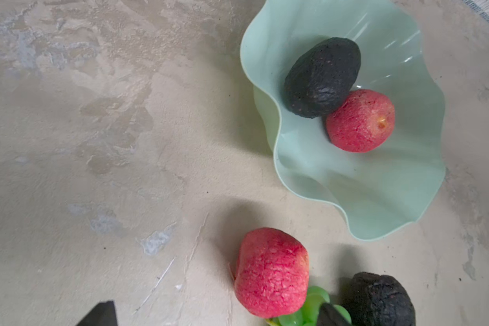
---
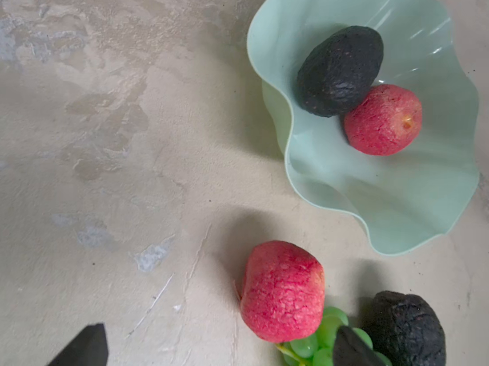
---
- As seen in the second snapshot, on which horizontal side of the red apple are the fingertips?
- left
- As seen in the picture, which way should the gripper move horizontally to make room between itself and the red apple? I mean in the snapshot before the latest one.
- left
